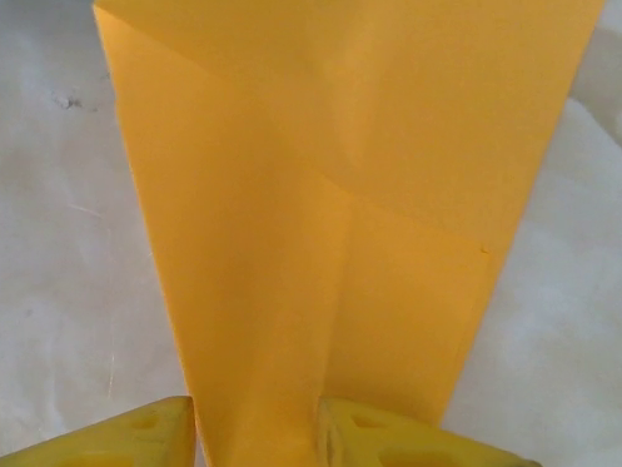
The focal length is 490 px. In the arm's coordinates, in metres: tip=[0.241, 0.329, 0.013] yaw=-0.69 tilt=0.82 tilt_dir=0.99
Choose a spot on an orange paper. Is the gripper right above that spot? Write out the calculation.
Orange paper: at (338, 105)
Spot straight below the gripper: (258, 421)
Gap right in the picture ≈ 0.019 m
Gap up in the picture ≈ 0.064 m
Picture right, in the arm's axes = (cos(yaw), sin(yaw)) = (cos(-0.69), sin(-0.69)) = (0.771, -0.637)
Picture up, in the arm's axes = (-sin(yaw), cos(yaw)) = (0.637, 0.771)
Move = gap right × picture right + gap up × picture up = 0.019 × (0.771, -0.637) + 0.064 × (0.637, 0.771) = (0.055, 0.037) m
Target = tip + move = (0.241, 0.329) + (0.055, 0.037) = (0.296, 0.366) m
Length of the move = √(0.055² + 0.037²) = 0.066 m
Lined up (within 0.02 m)? 0.066 ≥ 0.02, so no
